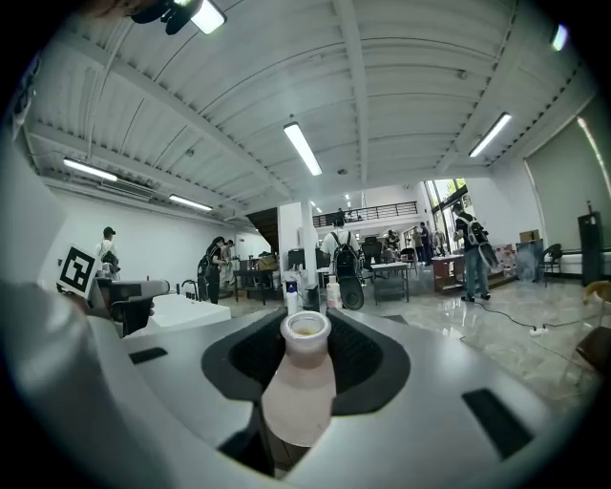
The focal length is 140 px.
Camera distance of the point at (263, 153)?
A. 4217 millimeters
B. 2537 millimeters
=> B.
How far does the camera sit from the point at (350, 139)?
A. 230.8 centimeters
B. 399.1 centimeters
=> A.
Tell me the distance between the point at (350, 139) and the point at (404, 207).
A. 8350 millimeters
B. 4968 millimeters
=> B.
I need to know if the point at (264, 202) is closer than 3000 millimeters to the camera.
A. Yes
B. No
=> B.
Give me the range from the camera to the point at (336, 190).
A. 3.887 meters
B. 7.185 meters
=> A.
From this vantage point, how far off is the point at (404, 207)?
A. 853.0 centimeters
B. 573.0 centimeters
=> B.
